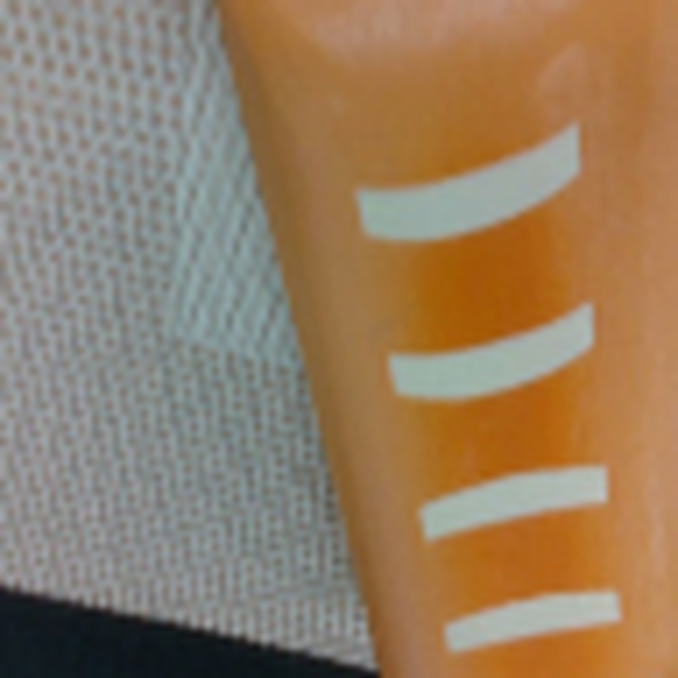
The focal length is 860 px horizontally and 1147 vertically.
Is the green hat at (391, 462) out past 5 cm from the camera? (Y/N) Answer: I can't spot any green hat.
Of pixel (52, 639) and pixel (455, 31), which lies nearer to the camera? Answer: Pixel (455, 31).
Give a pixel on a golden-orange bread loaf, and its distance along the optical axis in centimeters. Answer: (476, 300), 9.1 cm
